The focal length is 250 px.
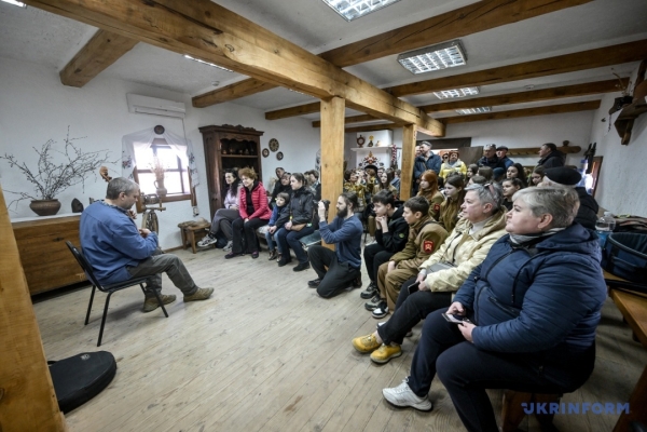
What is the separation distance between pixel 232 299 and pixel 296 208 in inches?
57.5

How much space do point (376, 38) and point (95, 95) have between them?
363 cm

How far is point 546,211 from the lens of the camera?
972mm

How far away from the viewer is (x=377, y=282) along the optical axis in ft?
7.42

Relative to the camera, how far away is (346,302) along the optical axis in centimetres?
243

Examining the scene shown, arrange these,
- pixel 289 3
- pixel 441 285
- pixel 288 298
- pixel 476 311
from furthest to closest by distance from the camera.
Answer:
pixel 288 298 → pixel 289 3 → pixel 441 285 → pixel 476 311

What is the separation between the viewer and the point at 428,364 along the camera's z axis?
128 centimetres

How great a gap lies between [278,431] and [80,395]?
1.15 metres

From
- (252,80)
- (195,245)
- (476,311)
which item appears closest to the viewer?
(476,311)

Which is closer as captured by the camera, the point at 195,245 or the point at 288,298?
the point at 288,298

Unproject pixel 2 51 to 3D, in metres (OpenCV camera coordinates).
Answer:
(-3.25, -1.66, 2.50)

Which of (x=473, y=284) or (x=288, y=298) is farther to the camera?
(x=288, y=298)

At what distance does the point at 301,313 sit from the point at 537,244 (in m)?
1.84

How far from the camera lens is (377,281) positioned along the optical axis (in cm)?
226

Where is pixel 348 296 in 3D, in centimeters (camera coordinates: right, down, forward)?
(26, 83, 255)

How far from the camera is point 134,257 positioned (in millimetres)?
1986

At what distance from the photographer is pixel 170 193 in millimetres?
4180

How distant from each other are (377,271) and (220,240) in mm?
2998

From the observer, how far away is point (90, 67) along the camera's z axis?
8.35 feet

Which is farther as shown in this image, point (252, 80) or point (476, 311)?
point (252, 80)

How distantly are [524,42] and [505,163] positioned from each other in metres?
2.19

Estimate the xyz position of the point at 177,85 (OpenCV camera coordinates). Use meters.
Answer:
(-2.22, -1.97, 3.75)

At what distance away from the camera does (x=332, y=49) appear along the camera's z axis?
2535 millimetres
